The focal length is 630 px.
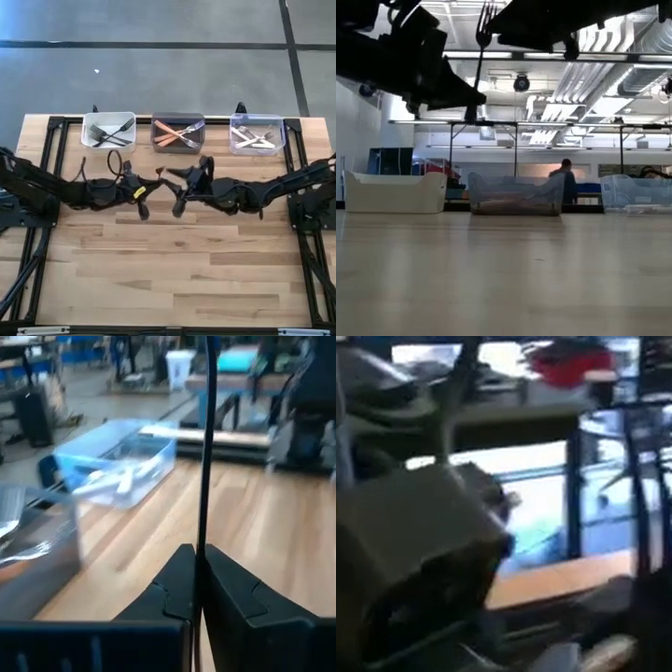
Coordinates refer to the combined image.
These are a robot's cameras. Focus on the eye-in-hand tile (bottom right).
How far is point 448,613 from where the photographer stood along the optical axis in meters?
0.194

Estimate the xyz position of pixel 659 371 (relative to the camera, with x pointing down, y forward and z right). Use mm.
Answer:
(-461, 2181, 545)

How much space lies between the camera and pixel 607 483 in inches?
137.82

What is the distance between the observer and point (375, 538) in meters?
0.171

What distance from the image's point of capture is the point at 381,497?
7.01 inches

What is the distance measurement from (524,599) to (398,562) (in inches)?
19.19

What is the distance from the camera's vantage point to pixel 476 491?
188 millimetres

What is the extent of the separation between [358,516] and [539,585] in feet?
1.687

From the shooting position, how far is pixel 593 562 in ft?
2.400

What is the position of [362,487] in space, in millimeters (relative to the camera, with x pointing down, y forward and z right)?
(-4, 179, -37)

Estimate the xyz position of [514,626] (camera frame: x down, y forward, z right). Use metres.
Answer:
(0.117, 0.598, 0.011)

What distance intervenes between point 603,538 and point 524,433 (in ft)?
6.980

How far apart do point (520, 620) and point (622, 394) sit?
6.013 ft

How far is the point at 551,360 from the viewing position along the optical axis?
8.288ft

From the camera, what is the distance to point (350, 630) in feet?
0.588

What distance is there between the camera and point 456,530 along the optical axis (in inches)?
6.96
